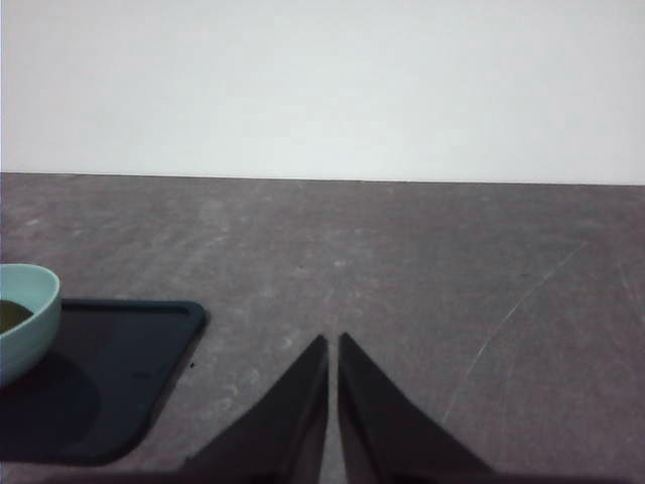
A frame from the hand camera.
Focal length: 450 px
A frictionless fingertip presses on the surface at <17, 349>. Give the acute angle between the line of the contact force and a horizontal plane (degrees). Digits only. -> 11
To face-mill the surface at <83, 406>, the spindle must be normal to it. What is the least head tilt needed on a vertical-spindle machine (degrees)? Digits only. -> 1
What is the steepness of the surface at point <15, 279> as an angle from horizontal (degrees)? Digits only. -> 68
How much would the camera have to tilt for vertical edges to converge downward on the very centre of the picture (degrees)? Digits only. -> 64
